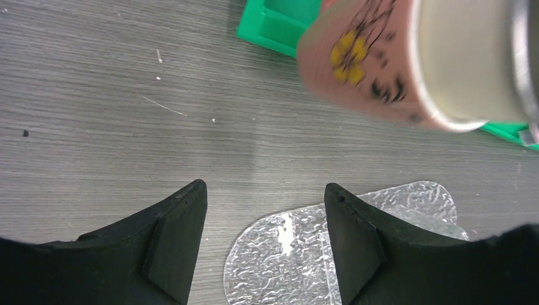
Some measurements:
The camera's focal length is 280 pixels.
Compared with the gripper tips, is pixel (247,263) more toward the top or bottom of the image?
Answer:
Bottom
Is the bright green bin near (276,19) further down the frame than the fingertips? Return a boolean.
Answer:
False
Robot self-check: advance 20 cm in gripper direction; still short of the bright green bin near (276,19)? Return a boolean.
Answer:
False
